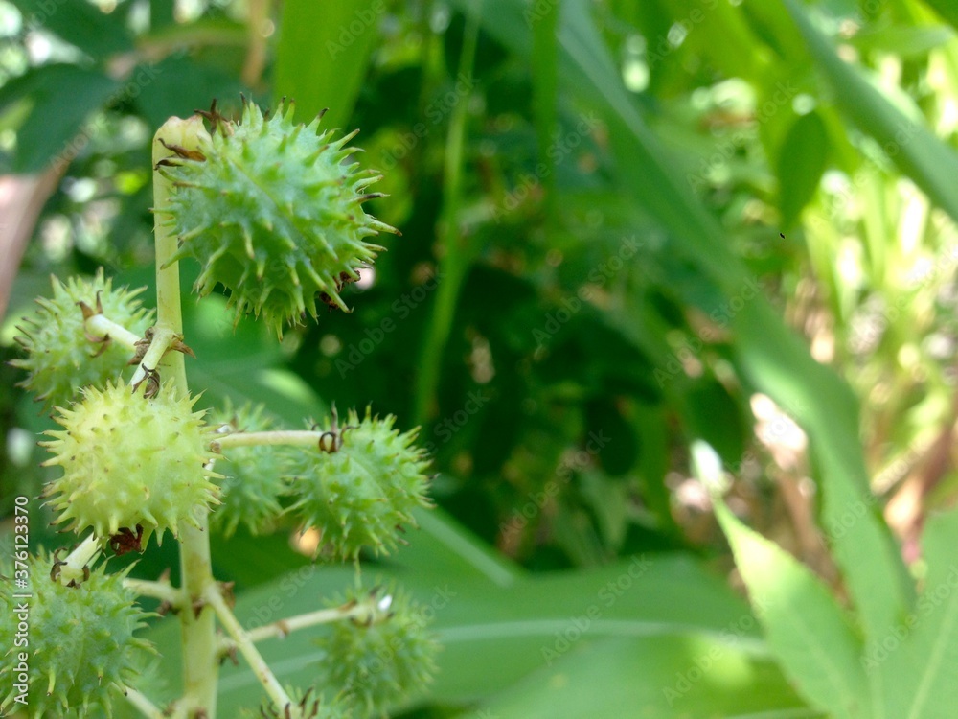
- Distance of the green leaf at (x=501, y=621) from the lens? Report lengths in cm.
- 23.8 centimetres
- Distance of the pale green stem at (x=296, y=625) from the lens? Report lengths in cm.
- 15.6 centimetres
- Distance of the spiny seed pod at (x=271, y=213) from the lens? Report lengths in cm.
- 13.8 centimetres
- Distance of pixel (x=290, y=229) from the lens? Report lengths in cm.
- 13.8 centimetres
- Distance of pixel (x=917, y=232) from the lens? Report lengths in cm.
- 32.8 centimetres
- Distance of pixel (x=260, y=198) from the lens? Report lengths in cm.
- 13.8 centimetres
